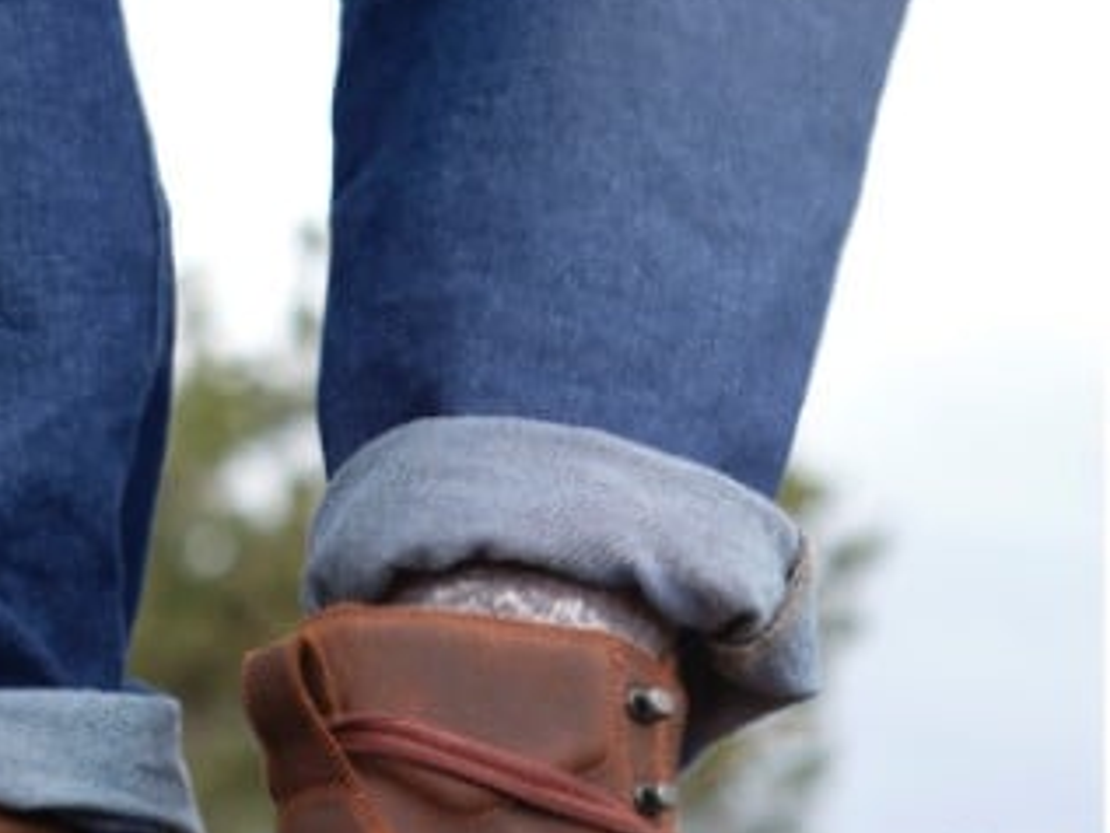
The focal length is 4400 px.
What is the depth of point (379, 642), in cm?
142.3
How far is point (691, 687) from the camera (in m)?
1.506
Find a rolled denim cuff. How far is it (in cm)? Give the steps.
Location: (590, 544)
Endpoints: (341, 470), (814, 614)
Apparent size = sqrt((814 - 341)**2 + (614 - 470)**2) = 494 px
Physical size ~ 16.0 cm
Depth = focal length * physical size / apparent size = 4400 * 16.0 / 494 = 142.5 cm
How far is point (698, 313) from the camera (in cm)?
143.1
